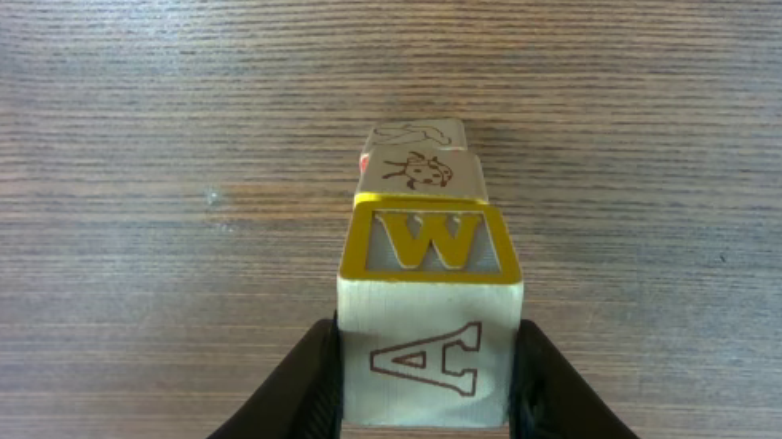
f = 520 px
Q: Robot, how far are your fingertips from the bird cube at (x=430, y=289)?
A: Distance from the claw tips to the bird cube at (x=430, y=289) is estimated at 0.6 inches.
